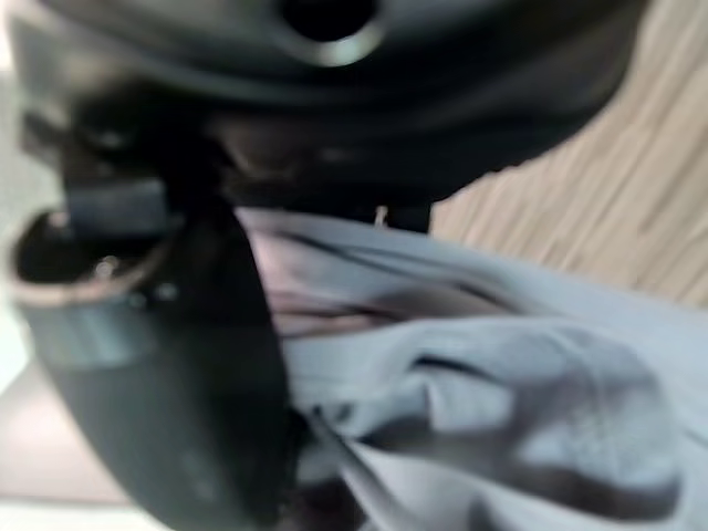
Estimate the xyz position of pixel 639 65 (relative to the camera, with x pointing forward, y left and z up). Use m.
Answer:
(0.802, -0.696, 0.509)

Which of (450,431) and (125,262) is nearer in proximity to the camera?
(125,262)

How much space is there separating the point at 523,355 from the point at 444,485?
4.0 centimetres

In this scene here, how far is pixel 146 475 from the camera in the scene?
0.210 ft

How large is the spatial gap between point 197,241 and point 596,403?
0.346ft

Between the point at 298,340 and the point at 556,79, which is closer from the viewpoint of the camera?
the point at 556,79

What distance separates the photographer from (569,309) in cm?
8.7

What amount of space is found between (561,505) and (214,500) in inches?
3.49

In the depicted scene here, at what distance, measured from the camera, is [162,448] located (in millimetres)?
62

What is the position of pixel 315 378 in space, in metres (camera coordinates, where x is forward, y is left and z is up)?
(0.080, 0.009, -0.025)

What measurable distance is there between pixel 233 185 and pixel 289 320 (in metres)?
0.034

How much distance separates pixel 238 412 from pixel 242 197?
4.6cm

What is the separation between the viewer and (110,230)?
54 mm

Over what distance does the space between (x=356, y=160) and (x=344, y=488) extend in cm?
9.0

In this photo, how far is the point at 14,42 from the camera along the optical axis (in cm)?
4.7

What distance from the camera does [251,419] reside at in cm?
7.1

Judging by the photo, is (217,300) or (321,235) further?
(321,235)

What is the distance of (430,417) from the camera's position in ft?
0.296

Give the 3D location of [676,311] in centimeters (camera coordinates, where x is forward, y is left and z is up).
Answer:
(10.1, -9.8, -1.1)

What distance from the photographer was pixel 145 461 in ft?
0.206

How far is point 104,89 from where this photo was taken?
51 millimetres
